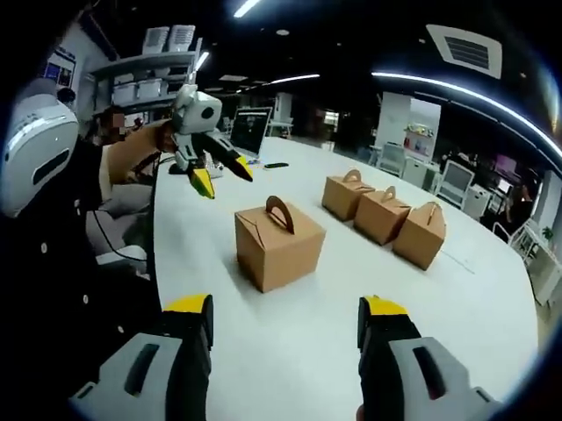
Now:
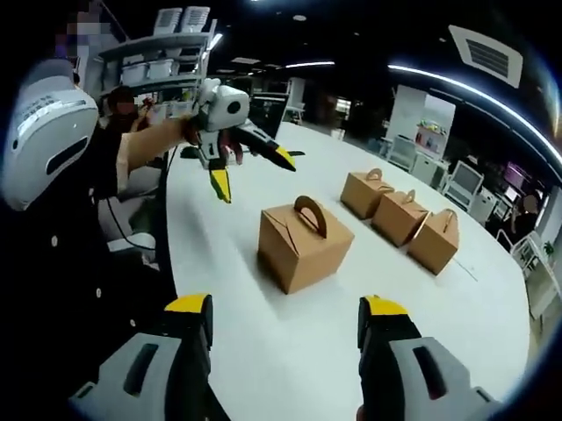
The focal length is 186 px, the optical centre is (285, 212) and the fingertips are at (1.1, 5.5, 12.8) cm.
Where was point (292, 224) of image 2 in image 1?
[262, 222]
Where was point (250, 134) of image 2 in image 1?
[216, 142]
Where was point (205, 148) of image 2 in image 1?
[182, 150]
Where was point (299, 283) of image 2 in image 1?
[274, 281]
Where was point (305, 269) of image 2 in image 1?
[275, 265]
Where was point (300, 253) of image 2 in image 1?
[266, 247]
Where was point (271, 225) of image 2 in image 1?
[242, 225]
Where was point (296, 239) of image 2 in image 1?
[263, 234]
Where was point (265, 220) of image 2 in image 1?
[238, 222]
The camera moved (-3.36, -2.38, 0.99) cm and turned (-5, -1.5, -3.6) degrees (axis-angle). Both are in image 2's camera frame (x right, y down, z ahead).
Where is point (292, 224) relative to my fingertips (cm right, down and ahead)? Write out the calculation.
Same point in image 1: (262, 222)
Lens distortion: small
With the camera's turn undone = (262, 222) rotated by (5, 1.5, 3.6) degrees = (267, 204)
Shift in x = 267 - 292 = -25 px
Pixels from centre = 267 - 285 = -18 px
Depth = (focal length · move right - pixels from centre · move ahead) / shift = (186 · (-3.36) - (-18) · 0.99) / (-25) = (-624.96 - (-17.82)) / (-25) = -607.14 / (-25) = 24.3 cm
Right of the camera = (x - centre x) · depth / focal length = (292 - 285) · 24.3 / 186 = 0.9 cm
Down from the camera = (y - centre y) · depth / focal length = (224 - 212) · 24.3 / 186 = 1.6 cm
From the fingertips = (right, down, depth) - fingertips = (0.9, 1.6, 24.3) - (1.1, 5.5, 12.8) = (-0.2, -3.9, 11.5) cm
Would the fingertips close on that exact spot? no
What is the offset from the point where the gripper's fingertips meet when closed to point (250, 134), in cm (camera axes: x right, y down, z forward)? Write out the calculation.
Same point in image 1: (216, 142)
Lens distortion: too large to triangulate
Estimated depth ≈ 29.8 cm
Right of the camera ≈ -6.0 cm
Down from the camera ≈ -13.5 cm
From the fingertips = (right, down, depth) - fingertips = (-6.0, -13.5, 29.8) - (1.1, 5.5, 12.8) = (-7.1, -19.0, 17.0) cm
Would the fingertips close on that exact spot? no
